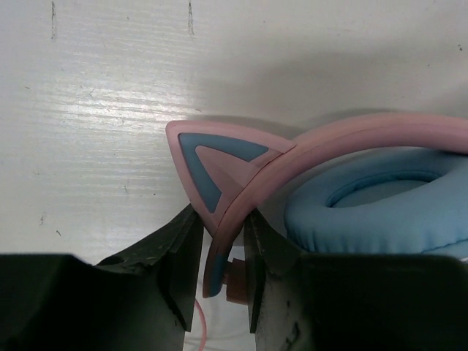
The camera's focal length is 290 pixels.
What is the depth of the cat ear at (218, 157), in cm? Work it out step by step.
True size: about 3.7 cm
Opposite edges: (179, 121), (247, 183)
Size in pixels = sqrt((247 - 179)^2 + (183 - 121)^2) = 92 px
Depth = focal length * true size / size in pixels = 290 * 3.7 / 92 = 11.7 cm
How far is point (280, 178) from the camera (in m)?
0.11
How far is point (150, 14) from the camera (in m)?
0.14
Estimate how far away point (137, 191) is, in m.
0.16
